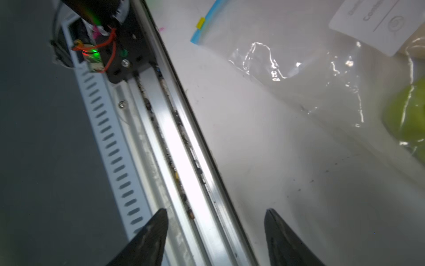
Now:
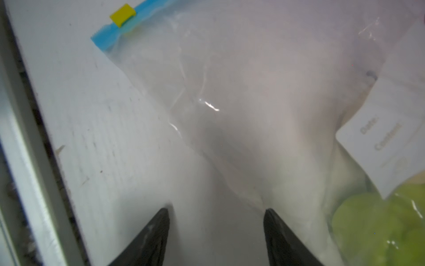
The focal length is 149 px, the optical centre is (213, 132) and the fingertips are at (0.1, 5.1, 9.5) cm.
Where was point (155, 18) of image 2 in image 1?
[215, 16]
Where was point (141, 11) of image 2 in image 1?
[207, 17]
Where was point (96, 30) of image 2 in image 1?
[191, 35]
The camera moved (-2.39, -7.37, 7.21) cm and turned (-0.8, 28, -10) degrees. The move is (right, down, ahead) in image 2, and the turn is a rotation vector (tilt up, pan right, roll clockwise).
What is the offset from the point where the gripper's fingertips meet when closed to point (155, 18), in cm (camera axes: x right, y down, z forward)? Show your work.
Match in image 1: (215, 16)
Lens distortion: small, but non-square pixels can throw off triangulation
Estimated depth ~ 10.1 cm
Right of the camera ~ -3.9 cm
Down from the camera ~ -7.2 cm
From the fingertips = (right, down, depth) - fingertips = (-3.9, -7.2, 10.1) - (0.1, 5.1, 9.5) = (-4.0, -12.3, 0.6) cm
If I closed now, would that point be between the fingertips? no
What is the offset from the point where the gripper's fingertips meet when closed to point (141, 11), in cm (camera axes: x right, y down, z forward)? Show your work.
Match in image 1: (207, 17)
Lens distortion: small, but non-square pixels can throw off triangulation
Estimated depth ~ 9.8 cm
Right of the camera ~ -4.7 cm
Down from the camera ~ -7.4 cm
From the fingertips = (right, down, depth) - fingertips = (-4.7, -7.4, 9.8) - (0.1, 5.1, 9.5) = (-4.8, -12.5, 0.3) cm
If I closed now, would that point be between the fingertips? no
